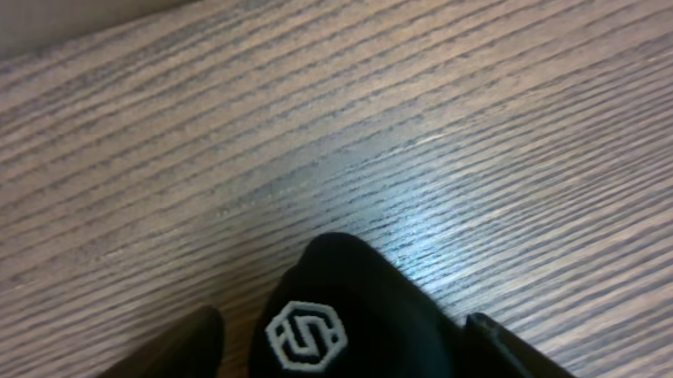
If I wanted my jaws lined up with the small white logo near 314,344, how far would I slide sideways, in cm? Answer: left 0.6 centimeters
